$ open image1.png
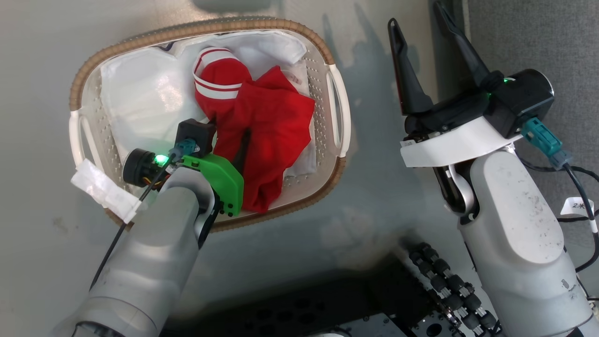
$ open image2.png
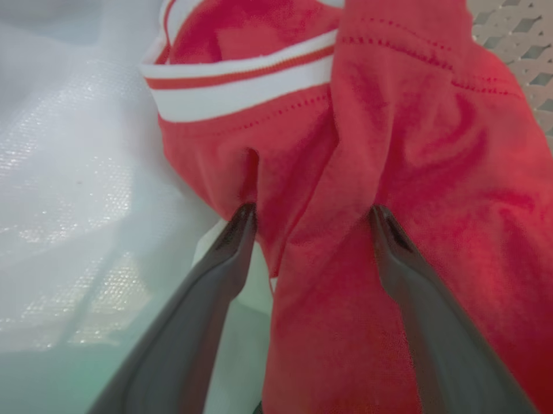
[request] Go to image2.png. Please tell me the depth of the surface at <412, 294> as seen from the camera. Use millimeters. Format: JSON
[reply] {"estimate_mm": 70}
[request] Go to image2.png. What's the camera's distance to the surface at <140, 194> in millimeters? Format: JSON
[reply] {"estimate_mm": 124}
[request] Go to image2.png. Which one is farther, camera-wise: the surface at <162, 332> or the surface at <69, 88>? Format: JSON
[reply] {"estimate": "surface at <69, 88>"}
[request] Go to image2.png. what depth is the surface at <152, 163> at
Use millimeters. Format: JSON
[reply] {"estimate_mm": 125}
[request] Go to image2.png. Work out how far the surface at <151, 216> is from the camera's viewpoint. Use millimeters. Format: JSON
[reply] {"estimate_mm": 125}
